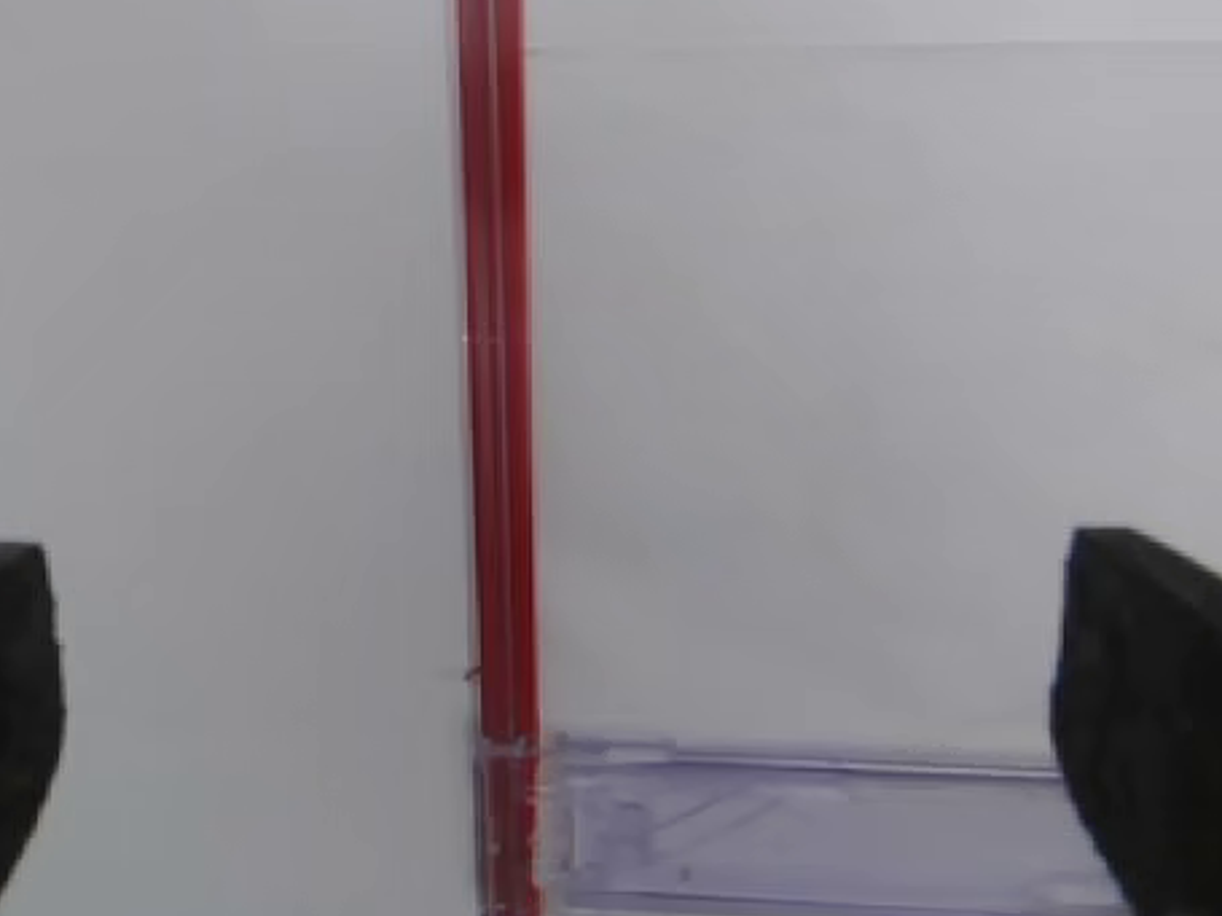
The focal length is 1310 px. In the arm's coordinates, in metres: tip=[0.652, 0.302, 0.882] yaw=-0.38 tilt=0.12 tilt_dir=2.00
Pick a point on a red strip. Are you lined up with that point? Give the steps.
Red strip: at (514, 895)
Where the gripper would land: (602, 315)
Offset right in the picture ≈ -0.016 m
Offset up in the picture ≈ -0.118 m
Picture right, in the arm's axes = (cos(yaw), sin(yaw)) = (cos(-0.38), sin(-0.38)) = (0.929, -0.371)
Picture up, in the arm's axes = (-sin(yaw), cos(yaw)) = (0.371, 0.929)
Move = offset right × picture right + offset up × picture up = -0.016 × (0.929, -0.371) + (-0.118) × (0.371, 0.929) = (-0.059, -0.104) m
New position = tip + move = (0.652, 0.302) + (-0.059, -0.104) = (0.593, 0.198) m
Length of the move = √((-0.059)² + (-0.104)²) = 0.120 m
Lined up (within 0.02 m)? 0.120 ≥ 0.02, so no
